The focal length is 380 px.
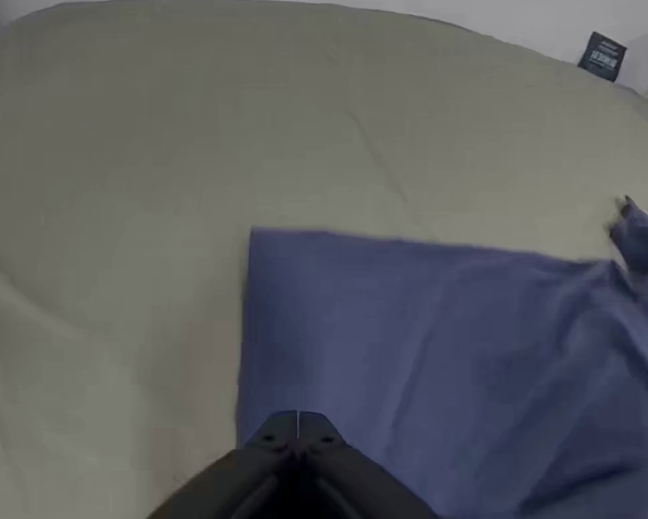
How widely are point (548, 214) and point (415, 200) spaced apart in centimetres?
17.7

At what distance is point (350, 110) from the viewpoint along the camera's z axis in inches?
17.94

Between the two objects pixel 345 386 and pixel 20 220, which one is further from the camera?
pixel 20 220

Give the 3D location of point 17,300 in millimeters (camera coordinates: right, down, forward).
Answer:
(-249, 34, 240)

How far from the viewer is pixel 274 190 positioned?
349 mm

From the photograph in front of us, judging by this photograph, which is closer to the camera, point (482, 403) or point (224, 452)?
point (224, 452)

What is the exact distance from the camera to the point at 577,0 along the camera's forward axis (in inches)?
30.43

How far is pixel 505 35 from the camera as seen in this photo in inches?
35.01

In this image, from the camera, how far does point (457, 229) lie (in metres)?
0.356

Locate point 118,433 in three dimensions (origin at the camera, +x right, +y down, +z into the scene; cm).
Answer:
(-13.3, 11.5, 20.6)

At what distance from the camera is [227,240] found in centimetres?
30.7

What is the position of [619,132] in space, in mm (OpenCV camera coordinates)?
(637, -269, 624)

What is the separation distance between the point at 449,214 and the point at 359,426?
22.9cm

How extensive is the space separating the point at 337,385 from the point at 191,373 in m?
0.100

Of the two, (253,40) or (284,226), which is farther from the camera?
(253,40)

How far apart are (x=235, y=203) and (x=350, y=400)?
19.6 cm

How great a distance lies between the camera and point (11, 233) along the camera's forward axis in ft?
0.899

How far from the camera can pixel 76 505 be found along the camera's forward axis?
172mm

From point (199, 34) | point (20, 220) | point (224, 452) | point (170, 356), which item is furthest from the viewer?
point (199, 34)

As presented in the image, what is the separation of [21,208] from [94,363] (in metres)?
0.196

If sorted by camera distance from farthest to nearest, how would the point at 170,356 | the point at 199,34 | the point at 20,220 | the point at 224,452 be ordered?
the point at 199,34 > the point at 20,220 > the point at 170,356 > the point at 224,452

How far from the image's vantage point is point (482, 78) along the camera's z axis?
2.011 ft

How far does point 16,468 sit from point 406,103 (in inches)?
22.84
